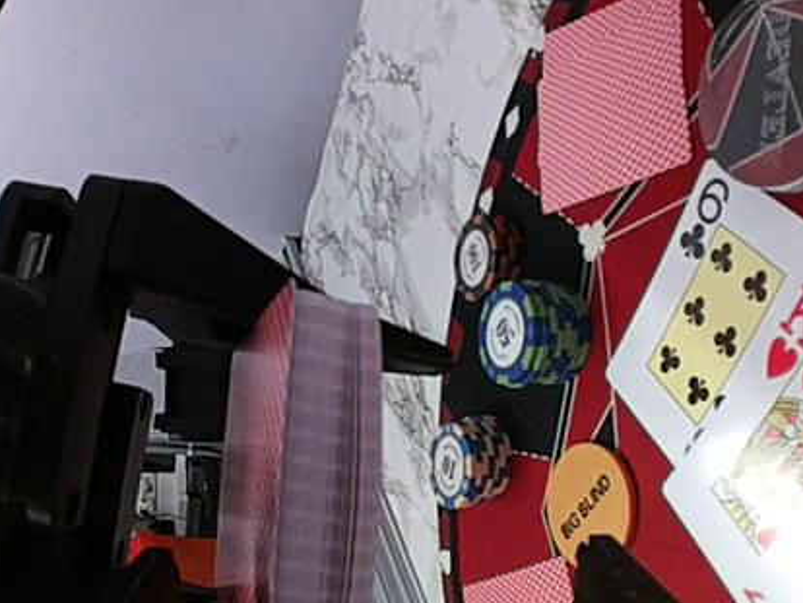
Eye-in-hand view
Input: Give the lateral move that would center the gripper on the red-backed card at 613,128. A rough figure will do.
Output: For the red-backed card at 613,128: 9 cm right.
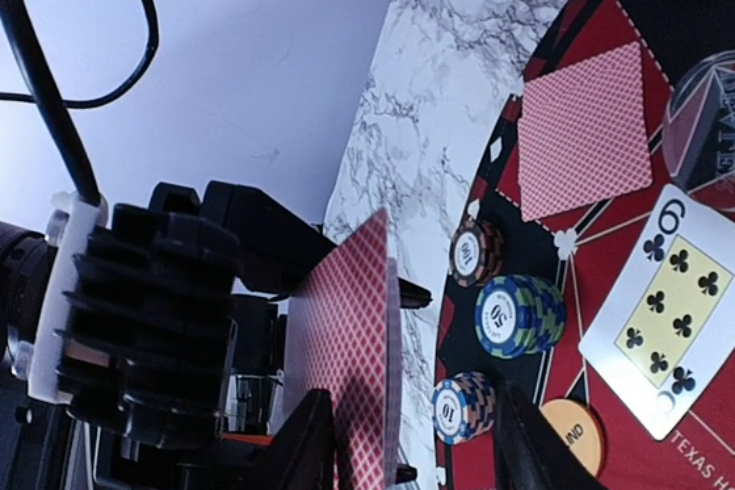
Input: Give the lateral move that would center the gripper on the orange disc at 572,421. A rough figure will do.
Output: For the orange disc at 572,421: 8 cm right.
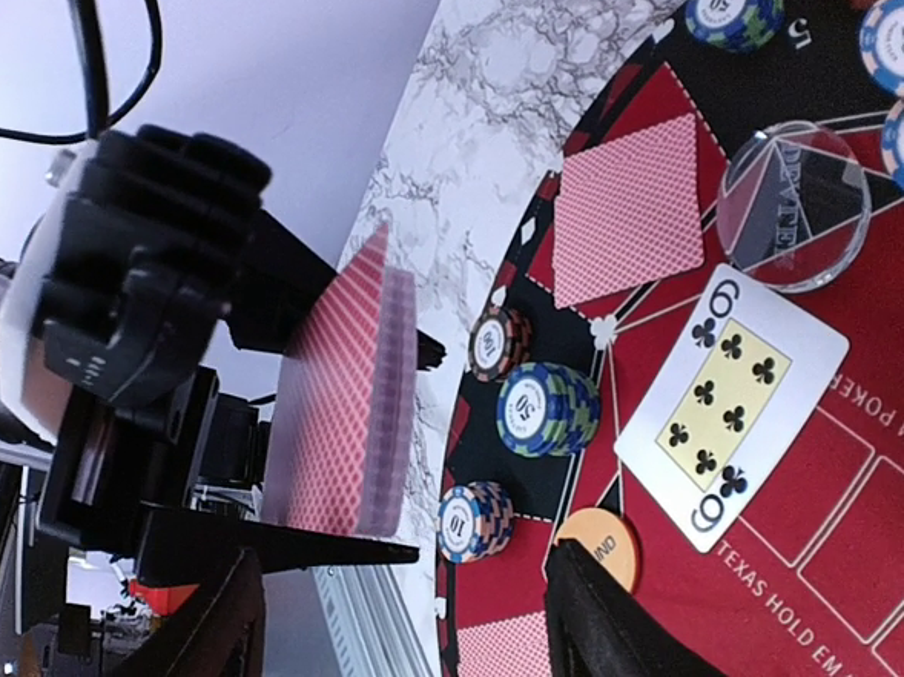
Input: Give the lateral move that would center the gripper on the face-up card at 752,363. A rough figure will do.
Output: For the face-up card at 752,363: 12 cm right.
